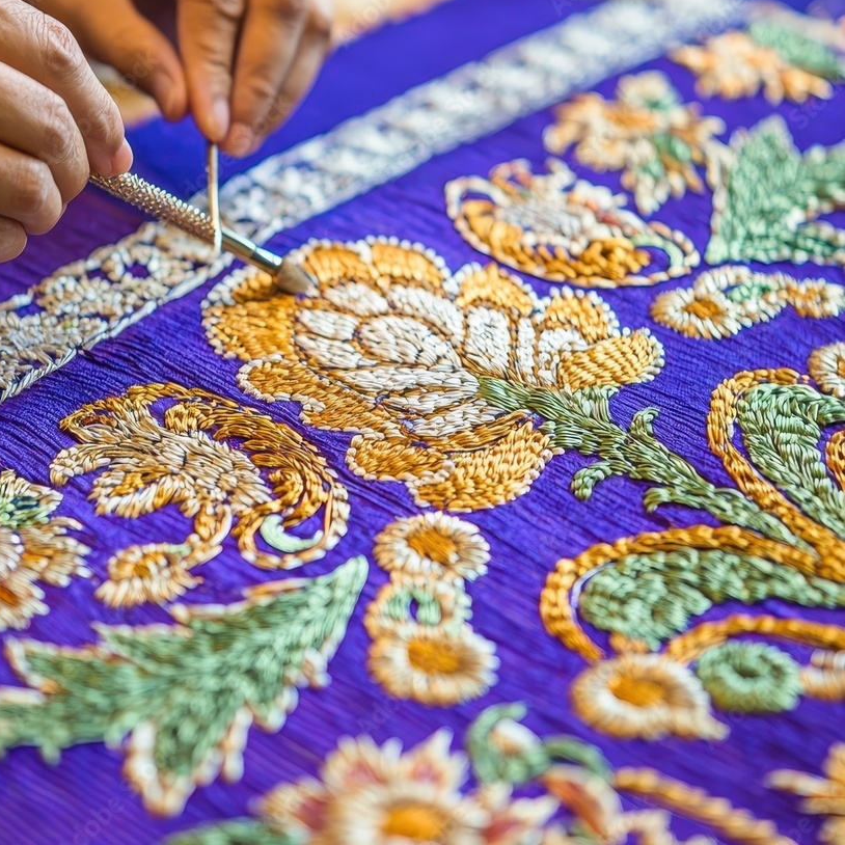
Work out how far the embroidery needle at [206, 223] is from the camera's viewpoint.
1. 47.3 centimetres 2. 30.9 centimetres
1.
